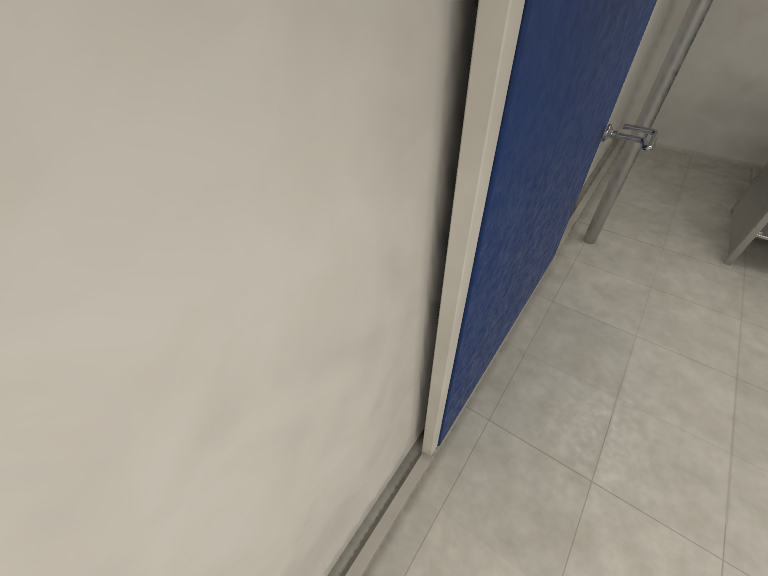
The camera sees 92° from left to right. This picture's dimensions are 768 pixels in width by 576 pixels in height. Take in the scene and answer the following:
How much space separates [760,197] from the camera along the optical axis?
10.155ft

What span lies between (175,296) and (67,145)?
0.20 m

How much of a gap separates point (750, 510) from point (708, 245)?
7.799 feet

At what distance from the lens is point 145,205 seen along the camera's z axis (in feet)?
1.29

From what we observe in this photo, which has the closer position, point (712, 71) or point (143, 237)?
point (143, 237)

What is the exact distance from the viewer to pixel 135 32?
1.074 feet

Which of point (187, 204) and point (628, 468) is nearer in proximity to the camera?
point (187, 204)

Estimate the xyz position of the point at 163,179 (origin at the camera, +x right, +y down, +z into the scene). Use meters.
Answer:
(-0.238, -0.117, 0.398)

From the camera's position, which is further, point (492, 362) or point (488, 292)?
point (492, 362)

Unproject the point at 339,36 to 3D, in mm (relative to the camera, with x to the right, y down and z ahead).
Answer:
(-62, -350, 513)

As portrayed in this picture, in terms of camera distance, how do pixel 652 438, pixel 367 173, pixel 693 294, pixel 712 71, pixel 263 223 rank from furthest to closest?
pixel 712 71 > pixel 693 294 > pixel 652 438 > pixel 367 173 > pixel 263 223

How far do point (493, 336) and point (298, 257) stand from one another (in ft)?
5.42

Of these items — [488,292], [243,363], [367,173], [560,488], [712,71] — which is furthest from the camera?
[712,71]

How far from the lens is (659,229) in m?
3.54

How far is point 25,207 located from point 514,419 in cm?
241.0

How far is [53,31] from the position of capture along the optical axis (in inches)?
11.25

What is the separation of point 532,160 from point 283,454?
1.08 meters

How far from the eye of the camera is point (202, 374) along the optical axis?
562 millimetres

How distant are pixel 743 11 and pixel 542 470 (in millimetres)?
4908

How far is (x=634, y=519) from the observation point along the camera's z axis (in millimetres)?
1882

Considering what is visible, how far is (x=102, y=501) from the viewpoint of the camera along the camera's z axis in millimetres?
506

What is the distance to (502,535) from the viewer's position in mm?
1849

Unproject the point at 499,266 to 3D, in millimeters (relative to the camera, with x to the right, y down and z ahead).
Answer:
(435, -81, 1387)
